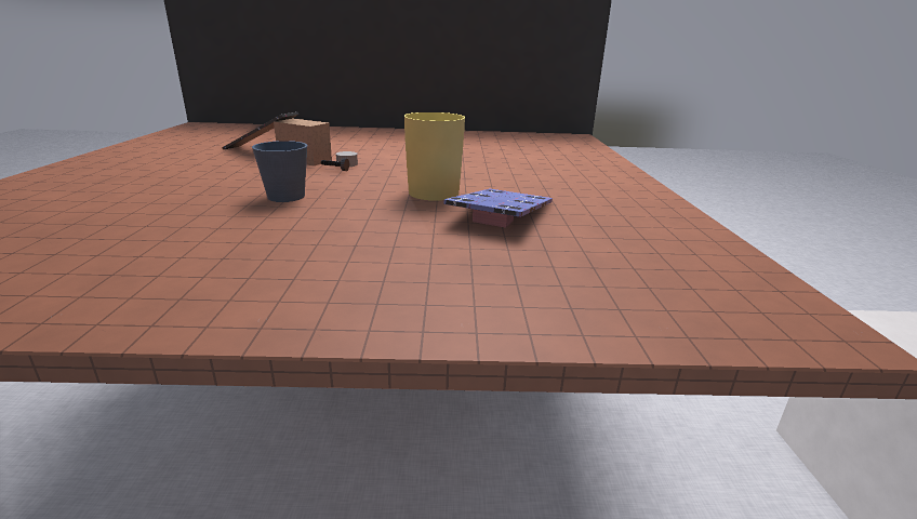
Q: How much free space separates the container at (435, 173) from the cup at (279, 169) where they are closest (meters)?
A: 0.149 meters
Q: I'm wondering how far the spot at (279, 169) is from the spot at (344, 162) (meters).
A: 0.208 meters
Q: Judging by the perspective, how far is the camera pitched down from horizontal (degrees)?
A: 24 deg
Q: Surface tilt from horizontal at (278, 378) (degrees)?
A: 90 deg
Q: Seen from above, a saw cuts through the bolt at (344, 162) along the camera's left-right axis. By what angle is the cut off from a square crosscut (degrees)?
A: 76 deg
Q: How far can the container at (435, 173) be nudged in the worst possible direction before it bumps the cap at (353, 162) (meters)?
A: 0.190 meters
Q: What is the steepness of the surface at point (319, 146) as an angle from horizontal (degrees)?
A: 90 deg
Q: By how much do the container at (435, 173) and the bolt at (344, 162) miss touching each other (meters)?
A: 0.166 meters
